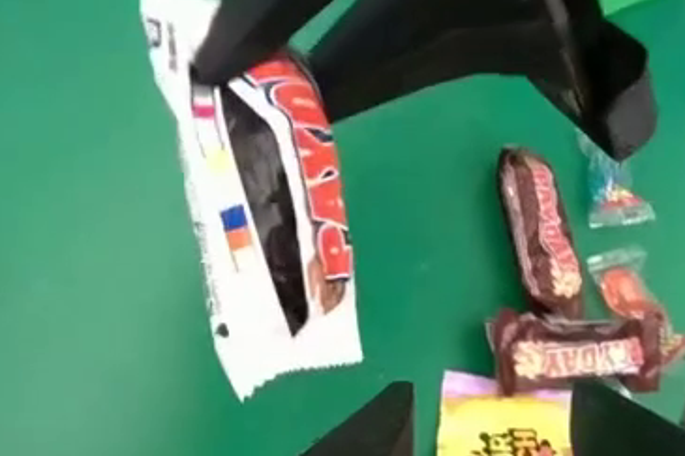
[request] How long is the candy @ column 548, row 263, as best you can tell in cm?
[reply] 9.2cm
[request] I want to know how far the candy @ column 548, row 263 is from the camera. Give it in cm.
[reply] 30.8cm
